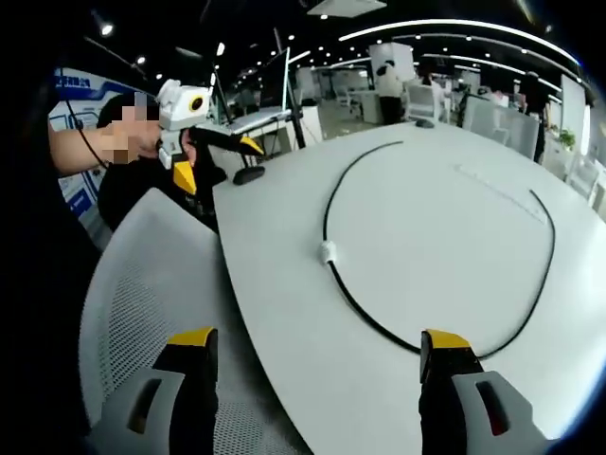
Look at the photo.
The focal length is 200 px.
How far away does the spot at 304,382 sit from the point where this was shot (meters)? That's 0.160 m.
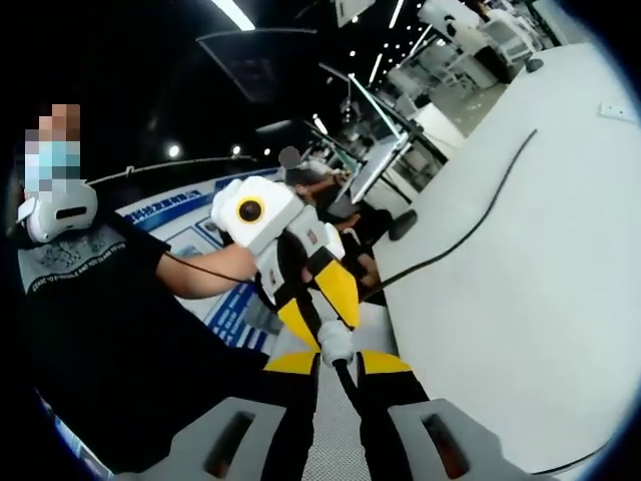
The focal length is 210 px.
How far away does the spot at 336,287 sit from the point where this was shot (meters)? That's 0.144 m.
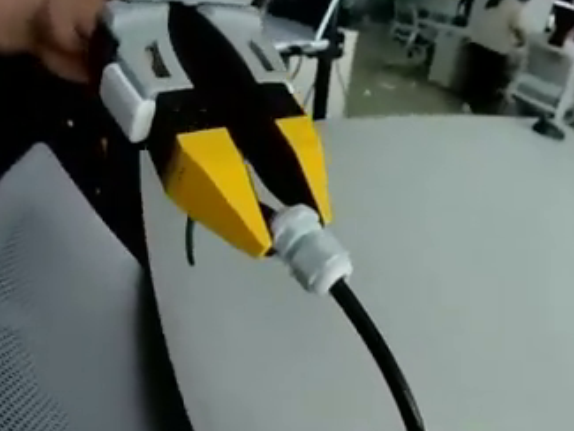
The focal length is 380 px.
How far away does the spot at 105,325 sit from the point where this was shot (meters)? That's 0.279 m.
